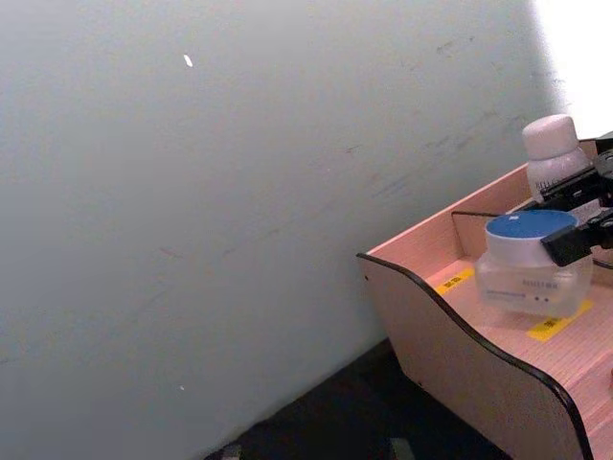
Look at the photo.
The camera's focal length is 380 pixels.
Which has the larger distance to the camera, pixel (x=162, y=356) or pixel (x=598, y=69)?
Answer:
pixel (x=598, y=69)
Which has the larger distance to the camera, pixel (x=184, y=125) or pixel (x=336, y=271)?
Answer:
pixel (x=336, y=271)
Which has the larger distance to the camera, pixel (x=101, y=86) or pixel (x=450, y=245)?
Answer:
pixel (x=450, y=245)
In this picture, how far from the camera is pixel (x=169, y=208) (cm)?
Answer:
about 39.4 cm
How far is pixel (x=184, y=125) to pixel (x=598, y=69) (cm)?
Answer:
about 60.2 cm
Estimate, in the real 3D scene, the distance from pixel (x=450, y=245) to pixel (x=169, y=208). (Unit: cm)
Answer:
about 33.0 cm
